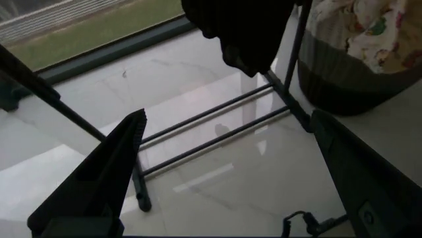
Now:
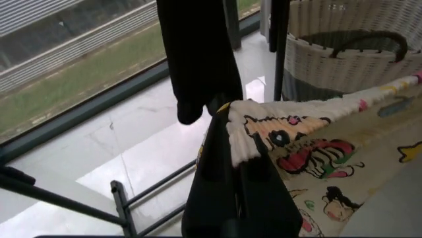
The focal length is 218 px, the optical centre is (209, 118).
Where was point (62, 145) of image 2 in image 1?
[74, 88]
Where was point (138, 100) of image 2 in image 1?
[151, 53]
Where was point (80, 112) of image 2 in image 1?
[94, 58]
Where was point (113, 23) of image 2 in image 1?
out of view
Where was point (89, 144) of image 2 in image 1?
[100, 90]
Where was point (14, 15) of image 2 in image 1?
out of view
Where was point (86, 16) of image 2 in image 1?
out of view
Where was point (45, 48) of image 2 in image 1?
out of view
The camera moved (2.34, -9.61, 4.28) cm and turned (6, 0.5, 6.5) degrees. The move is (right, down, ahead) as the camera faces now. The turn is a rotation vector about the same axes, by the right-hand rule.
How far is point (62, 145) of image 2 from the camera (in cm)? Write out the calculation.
In image 1: (74, 88)
Lens distortion: small
Without the rotation = (74, 88) rotated by (-6, -0.5, -6.5) degrees = (71, 126)
Parallax in y = 126 - 145 = -19 px
Pixels from centre = 126 - 118 = 8 px
Depth = (focal length * move down - pixels from centre * move ahead) / parallax = (218 * (-9.61) - 8 * 4.28) / (-19) = (-2094.98 - 34.24) / (-19) = -2129.22 / (-19) = 112.1 cm
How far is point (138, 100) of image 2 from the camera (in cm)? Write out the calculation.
In image 1: (151, 53)
Lens distortion: small
Without the rotation = (151, 53) rotated by (-6, -0.5, -6.5) degrees = (145, 84)
Parallax in y = 84 - 100 = -16 px
Pixels from centre = 84 - 118 = -34 px
Depth = (focal length * move down - pixels from centre * move ahead) / parallax = (218 * (-9.61) - (-34) * 4.28) / (-16) = (-2094.98 - (-145.52)) / (-16) = -1949.46 / (-16) = 121.8 cm
